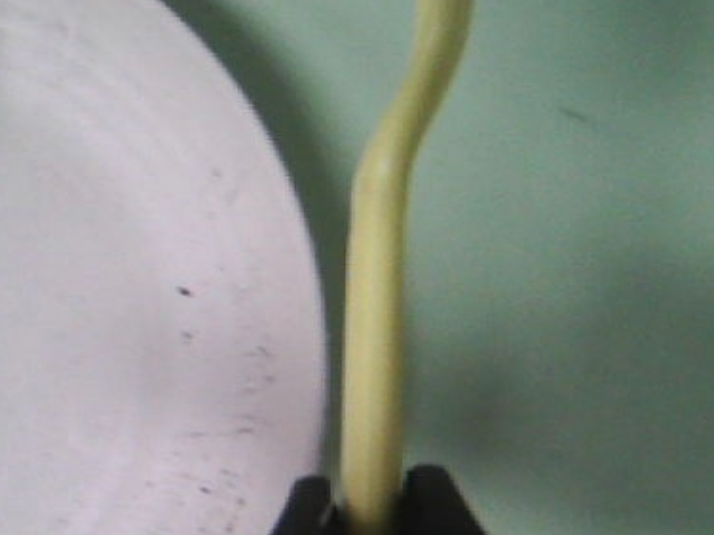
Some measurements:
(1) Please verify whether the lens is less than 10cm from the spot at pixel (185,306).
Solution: nope
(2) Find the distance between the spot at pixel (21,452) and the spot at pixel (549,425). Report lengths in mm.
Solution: 115mm
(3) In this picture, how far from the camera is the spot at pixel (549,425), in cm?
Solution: 20.4cm
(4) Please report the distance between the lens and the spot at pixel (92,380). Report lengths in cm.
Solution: 20.4cm
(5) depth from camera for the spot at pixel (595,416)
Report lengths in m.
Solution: 0.204m
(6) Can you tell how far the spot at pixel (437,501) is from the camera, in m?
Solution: 0.102m
